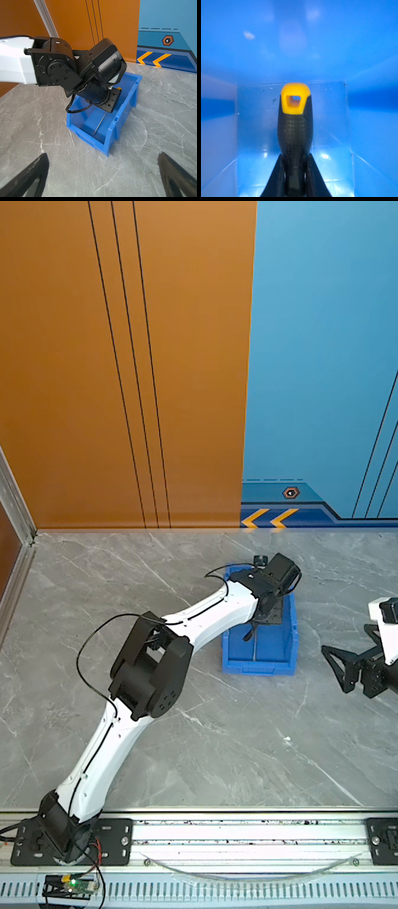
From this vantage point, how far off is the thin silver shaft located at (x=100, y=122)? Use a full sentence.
As far as I can tell, the thin silver shaft located at (x=100, y=122) is 0.399 meters from the camera.
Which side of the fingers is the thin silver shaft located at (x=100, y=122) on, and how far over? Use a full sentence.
Seen from the wrist camera, the thin silver shaft located at (x=100, y=122) is offset from the fingertips by 0.007 meters to the left.
